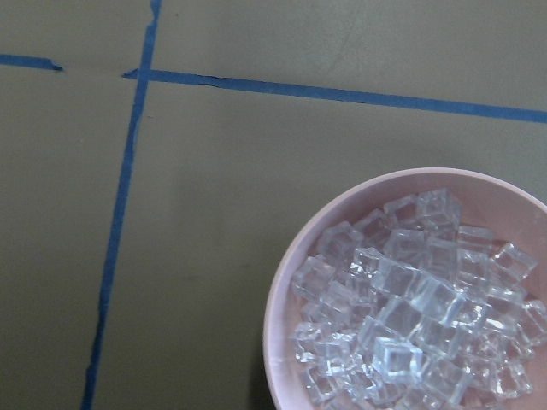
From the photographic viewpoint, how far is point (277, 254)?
1.096 ft

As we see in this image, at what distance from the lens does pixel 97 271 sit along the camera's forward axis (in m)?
0.34

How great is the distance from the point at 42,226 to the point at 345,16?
324mm

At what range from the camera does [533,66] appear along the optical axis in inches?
13.38

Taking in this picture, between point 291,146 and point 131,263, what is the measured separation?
0.557 ft

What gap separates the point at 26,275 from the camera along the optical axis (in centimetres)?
34.0

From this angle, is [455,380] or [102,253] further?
[102,253]

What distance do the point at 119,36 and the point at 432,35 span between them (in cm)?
27.8

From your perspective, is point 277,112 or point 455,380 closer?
point 455,380

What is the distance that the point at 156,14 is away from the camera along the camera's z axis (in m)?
0.35

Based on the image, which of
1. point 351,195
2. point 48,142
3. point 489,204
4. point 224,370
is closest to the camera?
point 351,195

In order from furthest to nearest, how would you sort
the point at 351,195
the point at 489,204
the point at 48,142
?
the point at 48,142 → the point at 489,204 → the point at 351,195

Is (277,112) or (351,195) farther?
(277,112)

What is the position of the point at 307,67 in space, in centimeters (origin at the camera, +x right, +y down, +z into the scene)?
(2.9, -12.0, 34.7)

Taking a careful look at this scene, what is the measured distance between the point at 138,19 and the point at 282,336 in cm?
30.0

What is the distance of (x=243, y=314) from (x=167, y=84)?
211mm

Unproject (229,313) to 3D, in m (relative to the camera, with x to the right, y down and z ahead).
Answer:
(-0.038, 0.092, 0.331)

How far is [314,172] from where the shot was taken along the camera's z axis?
0.34m

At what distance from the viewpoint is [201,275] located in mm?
335

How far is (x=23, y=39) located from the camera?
0.36m

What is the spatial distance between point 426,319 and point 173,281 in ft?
0.66

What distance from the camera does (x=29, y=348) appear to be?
33.5 cm

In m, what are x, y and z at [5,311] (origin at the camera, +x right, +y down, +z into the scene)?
(-0.231, 0.093, 0.338)
